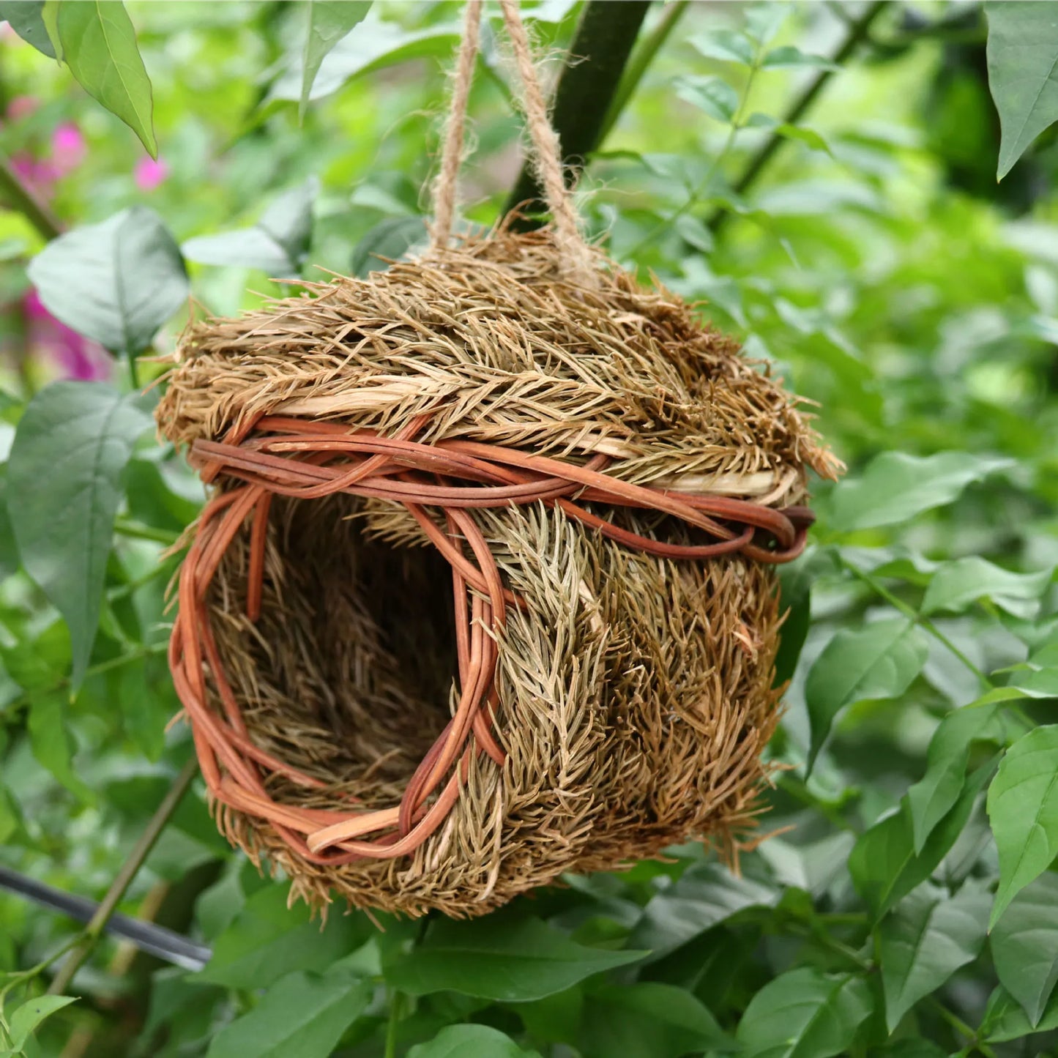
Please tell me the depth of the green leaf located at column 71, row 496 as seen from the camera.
0.306 m
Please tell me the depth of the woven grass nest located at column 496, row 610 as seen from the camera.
0.263 m
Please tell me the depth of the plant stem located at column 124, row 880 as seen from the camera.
0.337 m
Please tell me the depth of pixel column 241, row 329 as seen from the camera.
0.283 m
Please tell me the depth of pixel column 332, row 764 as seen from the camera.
0.321 m
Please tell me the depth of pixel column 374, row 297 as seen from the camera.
0.277 m
